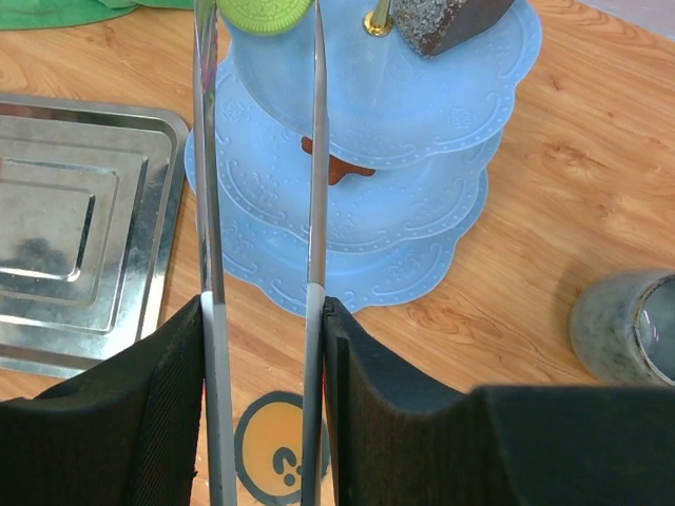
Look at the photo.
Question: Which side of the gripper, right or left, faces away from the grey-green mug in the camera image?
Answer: Left.

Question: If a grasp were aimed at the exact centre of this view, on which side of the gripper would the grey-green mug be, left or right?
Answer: Right.

